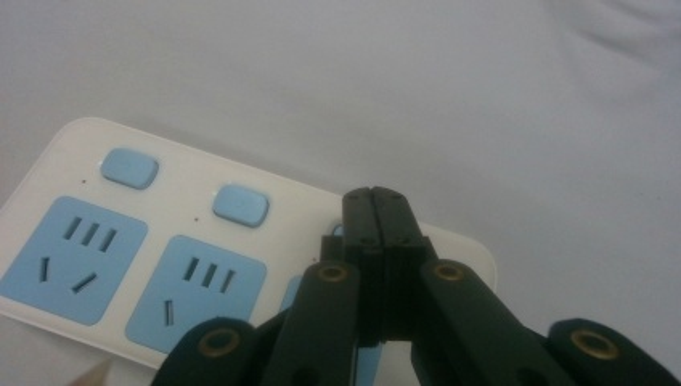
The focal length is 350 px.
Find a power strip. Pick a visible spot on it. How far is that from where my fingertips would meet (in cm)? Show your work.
Where the fingertips would meet: at (367, 213), depth ≈ 11.2 cm
Power strip: at (161, 237), depth ≈ 11.5 cm
Ahead = object depth − fingertip depth = 11.5 − 11.2 = 0.3 cm
Right of the fingertips ≈ -6.8 cm
Down from the fingertips ≈ 0.8 cm
Total distance = √(ahead² + right² + down²) = √(0.3² + (-6.8)² + 0.8²) = 6.9 cm
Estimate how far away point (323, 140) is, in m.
0.167
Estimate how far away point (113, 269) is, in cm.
11.0
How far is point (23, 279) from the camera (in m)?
0.107
